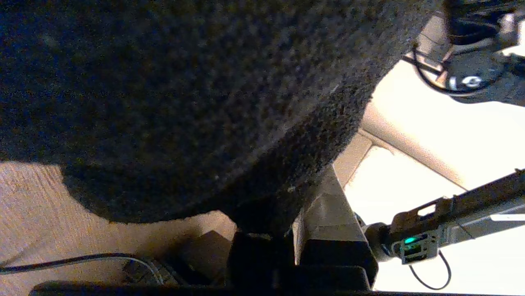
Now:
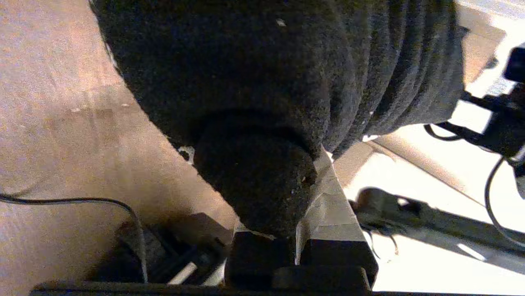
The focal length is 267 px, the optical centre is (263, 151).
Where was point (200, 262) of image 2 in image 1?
out of view
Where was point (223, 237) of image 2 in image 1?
hidden
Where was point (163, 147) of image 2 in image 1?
hidden
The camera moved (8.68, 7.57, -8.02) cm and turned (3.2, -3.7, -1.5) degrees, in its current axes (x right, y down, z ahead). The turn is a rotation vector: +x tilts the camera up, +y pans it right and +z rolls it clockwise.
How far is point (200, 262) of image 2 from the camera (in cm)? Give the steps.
Same point in image 1: out of view, so can't triangulate
Estimated depth ≈ 60.5 cm
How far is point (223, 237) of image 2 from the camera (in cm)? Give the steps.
Same point in image 1: hidden, so can't triangulate
Estimated depth ≈ 68.0 cm
